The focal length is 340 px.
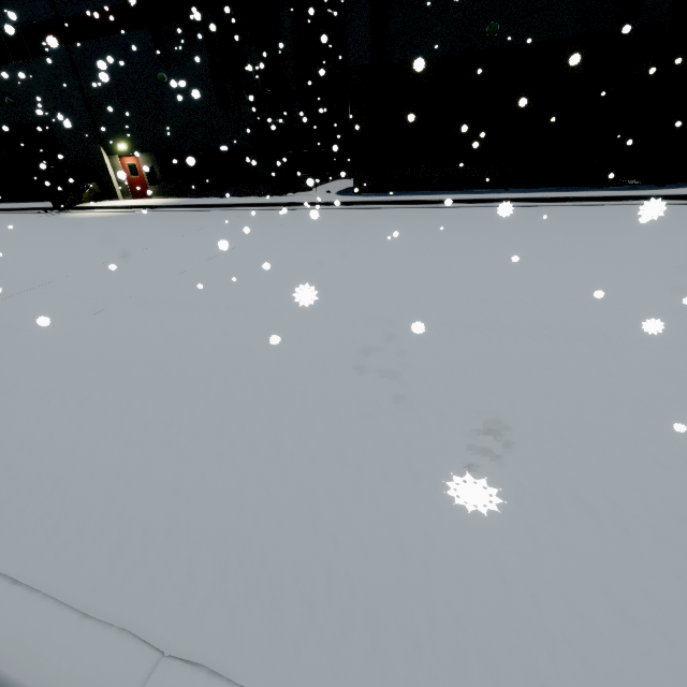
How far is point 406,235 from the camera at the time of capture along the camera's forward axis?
396 inches

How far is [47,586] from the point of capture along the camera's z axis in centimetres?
231

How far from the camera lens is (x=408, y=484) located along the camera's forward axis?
2.81 meters

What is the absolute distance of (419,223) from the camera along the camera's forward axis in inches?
447

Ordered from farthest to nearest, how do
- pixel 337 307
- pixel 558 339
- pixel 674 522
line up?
pixel 337 307 → pixel 558 339 → pixel 674 522

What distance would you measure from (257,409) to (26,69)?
27.8 meters

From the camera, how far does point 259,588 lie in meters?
2.22

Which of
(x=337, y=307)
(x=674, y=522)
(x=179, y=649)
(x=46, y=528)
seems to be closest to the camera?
(x=179, y=649)

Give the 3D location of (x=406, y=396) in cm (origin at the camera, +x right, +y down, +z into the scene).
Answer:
(69, 58, 377)

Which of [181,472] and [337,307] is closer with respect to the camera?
[181,472]

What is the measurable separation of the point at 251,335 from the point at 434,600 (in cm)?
409

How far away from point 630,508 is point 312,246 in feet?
28.6

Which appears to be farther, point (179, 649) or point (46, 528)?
point (46, 528)

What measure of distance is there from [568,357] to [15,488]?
19.3 feet

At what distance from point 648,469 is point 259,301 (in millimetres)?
5756

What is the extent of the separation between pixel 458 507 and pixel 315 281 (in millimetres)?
5400

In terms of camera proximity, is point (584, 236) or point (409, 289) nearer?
point (409, 289)

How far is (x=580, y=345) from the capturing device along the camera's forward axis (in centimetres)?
444

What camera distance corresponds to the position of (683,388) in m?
3.62

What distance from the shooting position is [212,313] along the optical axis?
19.8 feet

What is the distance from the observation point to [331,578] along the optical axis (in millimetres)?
2248

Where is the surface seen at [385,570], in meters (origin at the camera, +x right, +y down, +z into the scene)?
(0.28, 1.49, 2.26)

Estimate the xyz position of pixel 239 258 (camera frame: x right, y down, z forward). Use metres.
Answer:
(-2.75, -2.27, 9.12)
